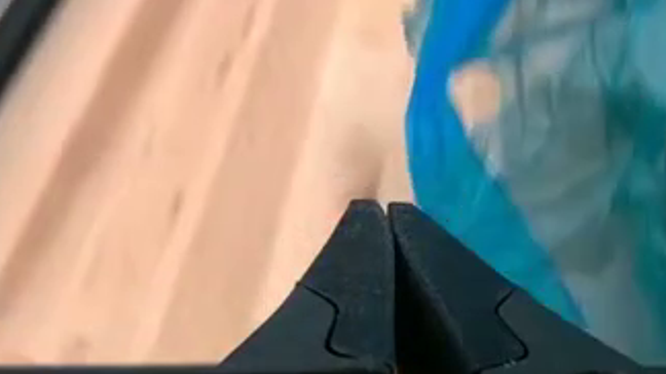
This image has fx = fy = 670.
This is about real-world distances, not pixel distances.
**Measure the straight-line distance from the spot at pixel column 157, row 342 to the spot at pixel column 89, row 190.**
From the spot at pixel column 157, row 342 to the spot at pixel column 89, row 190 it is 10 cm.

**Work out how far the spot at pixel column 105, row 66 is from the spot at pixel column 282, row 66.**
The real-world distance between the spot at pixel column 105, row 66 and the spot at pixel column 282, row 66 is approximately 11 cm.

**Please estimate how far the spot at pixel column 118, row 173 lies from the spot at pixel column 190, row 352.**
The real-world distance between the spot at pixel column 118, row 173 and the spot at pixel column 190, row 352 is approximately 11 cm.

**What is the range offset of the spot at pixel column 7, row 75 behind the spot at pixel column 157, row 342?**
Along the optical axis, the spot at pixel column 7, row 75 is offset behind the spot at pixel column 157, row 342 by 8 cm.

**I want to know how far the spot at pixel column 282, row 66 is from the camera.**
In camera coordinates, the spot at pixel column 282, row 66 has a depth of 40 cm.

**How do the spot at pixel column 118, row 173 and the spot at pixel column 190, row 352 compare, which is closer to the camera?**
Looking at the spot at pixel column 118, row 173 and the spot at pixel column 190, row 352, what sits nearer the lens is the spot at pixel column 190, row 352.

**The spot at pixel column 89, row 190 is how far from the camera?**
The camera depth at the spot at pixel column 89, row 190 is 36 cm.

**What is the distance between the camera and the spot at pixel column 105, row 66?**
The estimated depth of the spot at pixel column 105, row 66 from the camera is 40 cm.

